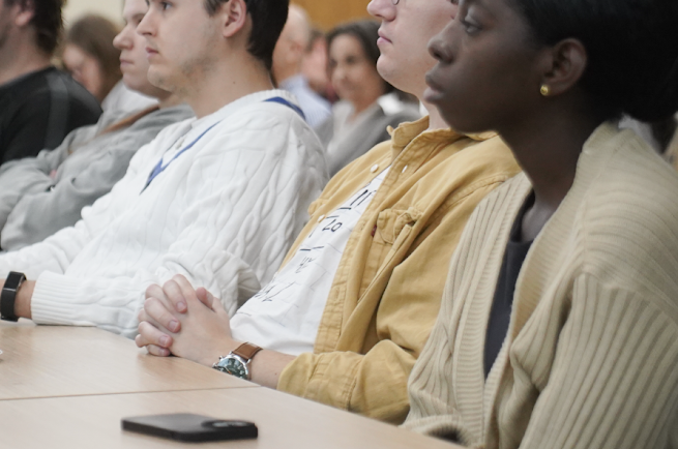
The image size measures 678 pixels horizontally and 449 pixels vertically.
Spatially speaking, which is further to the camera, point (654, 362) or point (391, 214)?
point (391, 214)

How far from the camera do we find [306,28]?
6478 mm

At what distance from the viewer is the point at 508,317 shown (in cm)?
157

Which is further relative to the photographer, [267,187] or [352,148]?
[352,148]

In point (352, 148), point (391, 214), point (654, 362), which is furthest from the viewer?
point (352, 148)

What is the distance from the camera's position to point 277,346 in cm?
202

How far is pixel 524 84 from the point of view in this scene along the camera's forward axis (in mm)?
1533

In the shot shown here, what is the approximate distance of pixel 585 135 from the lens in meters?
1.56

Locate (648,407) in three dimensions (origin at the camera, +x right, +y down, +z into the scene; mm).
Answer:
(278, 164, 1360)

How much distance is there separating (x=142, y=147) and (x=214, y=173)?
52cm

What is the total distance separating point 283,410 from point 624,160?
1.41 feet

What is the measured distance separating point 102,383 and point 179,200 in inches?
26.9

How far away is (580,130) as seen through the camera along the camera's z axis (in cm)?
156

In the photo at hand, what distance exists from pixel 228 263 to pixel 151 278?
6.2 inches

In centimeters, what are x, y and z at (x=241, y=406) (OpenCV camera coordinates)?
(-10, 19, 157)

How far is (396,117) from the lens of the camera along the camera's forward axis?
4.91 meters

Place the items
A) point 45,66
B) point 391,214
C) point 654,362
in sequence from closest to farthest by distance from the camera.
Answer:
point 654,362
point 391,214
point 45,66

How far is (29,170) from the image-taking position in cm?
310

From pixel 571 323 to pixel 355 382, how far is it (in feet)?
1.53

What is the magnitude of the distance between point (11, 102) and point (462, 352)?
1987 millimetres

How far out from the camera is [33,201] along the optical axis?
2.97 metres

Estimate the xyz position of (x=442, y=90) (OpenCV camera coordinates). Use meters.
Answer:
(0.11, -0.14, 1.56)

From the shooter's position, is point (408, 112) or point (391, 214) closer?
point (391, 214)
